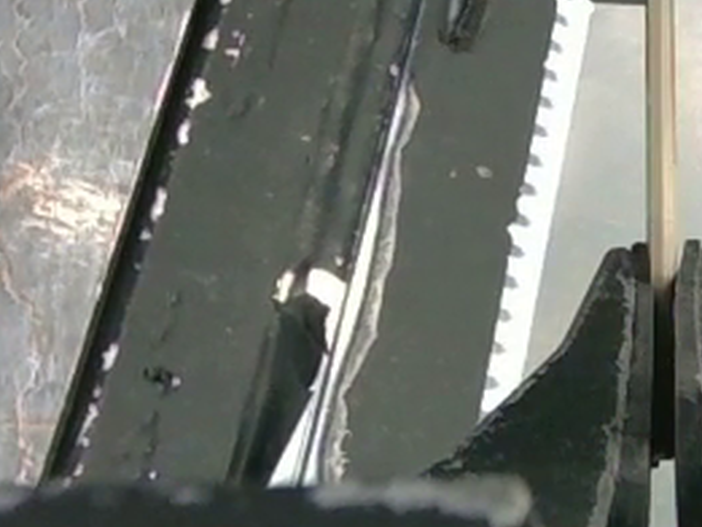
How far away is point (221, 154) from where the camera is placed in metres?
0.348

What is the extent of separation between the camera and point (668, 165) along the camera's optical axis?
12.9 centimetres

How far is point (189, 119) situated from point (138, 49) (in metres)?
0.023

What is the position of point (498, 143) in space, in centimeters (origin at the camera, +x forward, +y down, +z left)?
(38.9, -4.0, -4.9)

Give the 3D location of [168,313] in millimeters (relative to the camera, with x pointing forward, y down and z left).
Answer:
(338, 12, 46)

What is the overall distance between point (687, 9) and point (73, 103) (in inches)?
9.24

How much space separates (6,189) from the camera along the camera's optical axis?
32.2cm

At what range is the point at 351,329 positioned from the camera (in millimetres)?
358

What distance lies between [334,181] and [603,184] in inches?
4.17

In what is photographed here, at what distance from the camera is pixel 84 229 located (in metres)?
0.330

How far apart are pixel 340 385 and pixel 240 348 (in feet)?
0.100

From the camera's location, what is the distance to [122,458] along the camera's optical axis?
32.9 cm

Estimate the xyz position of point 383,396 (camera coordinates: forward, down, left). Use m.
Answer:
(0.361, 0.039, -0.011)

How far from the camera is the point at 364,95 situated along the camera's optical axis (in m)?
0.370

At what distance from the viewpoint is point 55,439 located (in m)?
0.323

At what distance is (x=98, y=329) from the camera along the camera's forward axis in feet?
1.088
